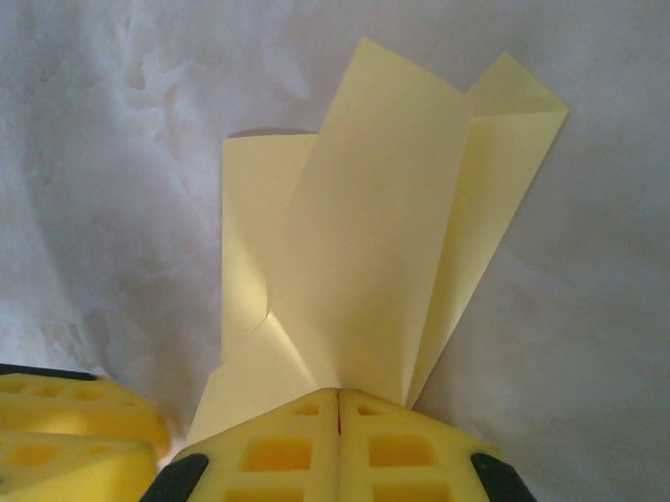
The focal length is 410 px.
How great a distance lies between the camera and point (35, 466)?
0.322 feet

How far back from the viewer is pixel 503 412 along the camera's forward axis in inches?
2.88

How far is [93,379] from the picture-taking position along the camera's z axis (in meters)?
0.147

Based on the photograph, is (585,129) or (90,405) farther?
(90,405)

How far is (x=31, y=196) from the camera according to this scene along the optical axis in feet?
0.653

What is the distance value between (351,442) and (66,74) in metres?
0.181

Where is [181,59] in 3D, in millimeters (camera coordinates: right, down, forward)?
(-45, -57, 119)

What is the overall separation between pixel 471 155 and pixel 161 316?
4.40 inches

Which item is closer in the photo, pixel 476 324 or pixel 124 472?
pixel 476 324

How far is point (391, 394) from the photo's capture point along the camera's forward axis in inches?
3.34

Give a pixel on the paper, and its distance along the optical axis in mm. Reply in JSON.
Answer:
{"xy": [366, 231], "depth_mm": 85}

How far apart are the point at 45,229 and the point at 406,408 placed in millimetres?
192

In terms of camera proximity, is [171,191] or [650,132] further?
[171,191]

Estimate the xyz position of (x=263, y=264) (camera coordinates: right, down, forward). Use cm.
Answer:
(-1.8, 0.2, 10.5)

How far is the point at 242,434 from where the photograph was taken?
7.0cm

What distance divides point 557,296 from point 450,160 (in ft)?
0.096

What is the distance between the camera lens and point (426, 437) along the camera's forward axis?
0.227 ft

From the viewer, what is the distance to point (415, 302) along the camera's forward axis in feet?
0.264
